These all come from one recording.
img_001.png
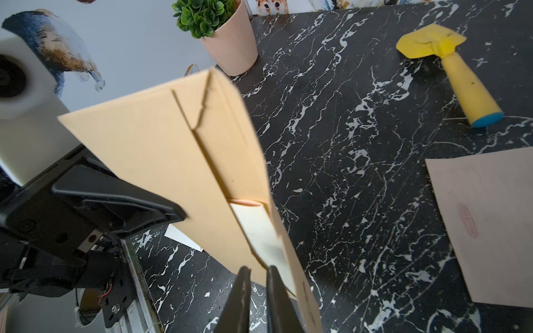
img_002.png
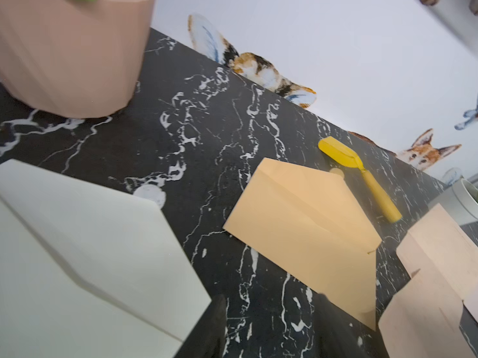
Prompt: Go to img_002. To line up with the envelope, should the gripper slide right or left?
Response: right

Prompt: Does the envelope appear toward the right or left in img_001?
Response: left

